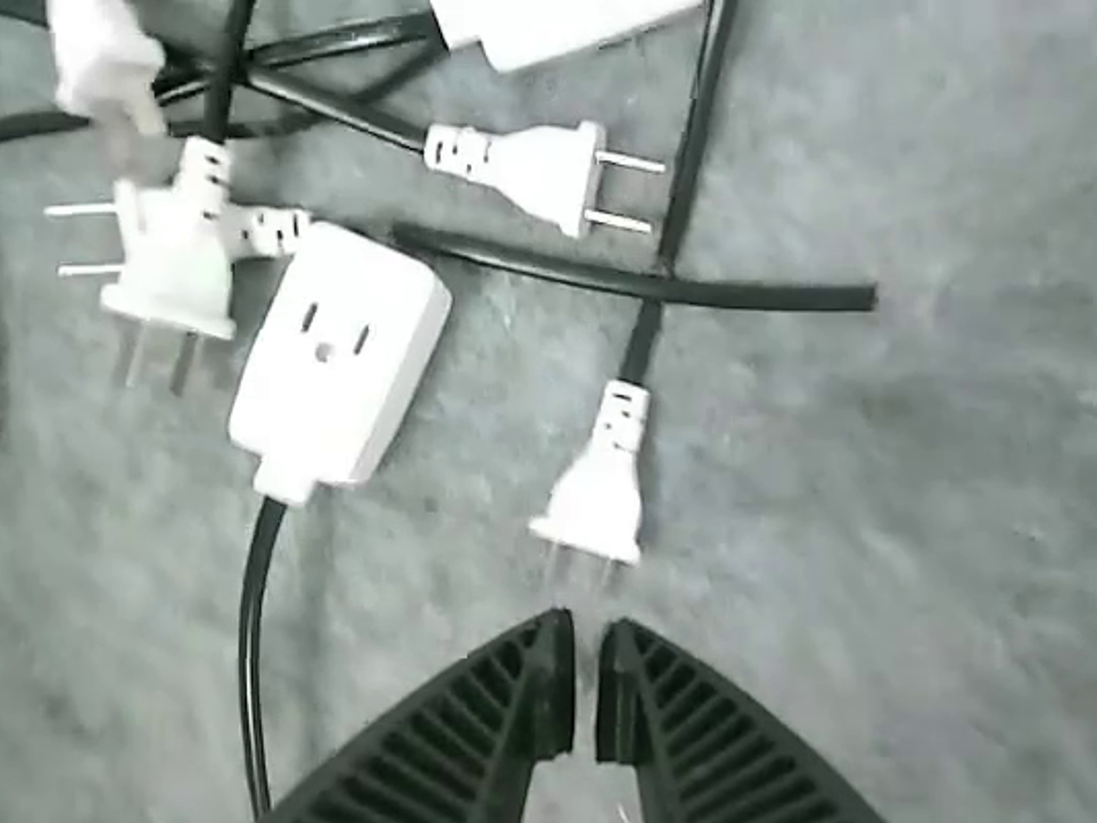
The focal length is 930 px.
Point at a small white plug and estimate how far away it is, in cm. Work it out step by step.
Pixel: (546, 169)
Edges: (544, 125), (546, 220)
Span in the image = √((546 − 544)² + (220 − 125)²) = 95 px
Actual span ≈ 2.1 cm
Distance = focal length × actual span ÷ span in the image = 930 × 2.1 ÷ 95 = 20.6 cm
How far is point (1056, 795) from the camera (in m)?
0.22
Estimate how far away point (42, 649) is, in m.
0.22
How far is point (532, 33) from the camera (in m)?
0.20
